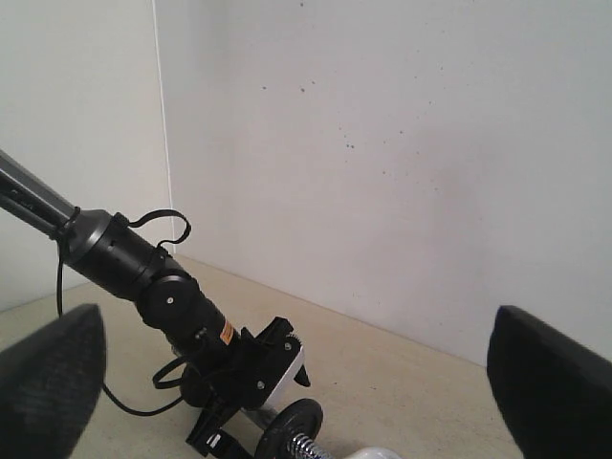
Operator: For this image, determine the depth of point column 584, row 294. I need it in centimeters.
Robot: 62.7 centimeters
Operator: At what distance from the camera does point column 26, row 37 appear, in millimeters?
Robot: 870 millimeters
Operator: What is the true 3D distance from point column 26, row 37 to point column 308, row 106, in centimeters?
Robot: 53.2 centimeters
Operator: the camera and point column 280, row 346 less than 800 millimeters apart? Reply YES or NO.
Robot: YES
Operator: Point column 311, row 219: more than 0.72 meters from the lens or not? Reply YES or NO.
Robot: YES
